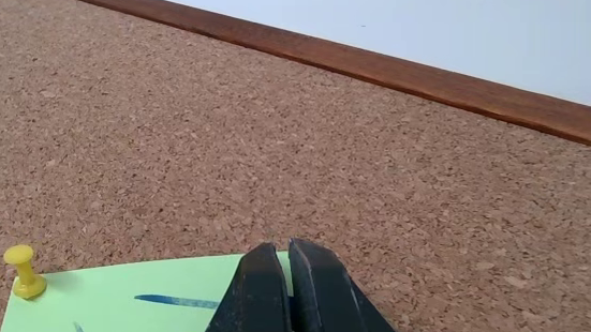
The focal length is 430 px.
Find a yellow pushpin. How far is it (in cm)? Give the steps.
Position in the image: (29, 286)
Opposite edges: (16, 245), (33, 297)
Size in the image = sqrt((33 - 16)^2 + (297 - 245)^2) = 55 px
True size ≈ 1.4 cm
Distance = focal length * true size / size in the image = 430 * 1.4 / 55 = 10.9 cm
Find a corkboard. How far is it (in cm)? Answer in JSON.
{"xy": [101, 136], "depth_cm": 15.4}
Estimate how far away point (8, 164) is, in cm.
14.8
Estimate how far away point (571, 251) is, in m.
0.107
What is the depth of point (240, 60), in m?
0.180
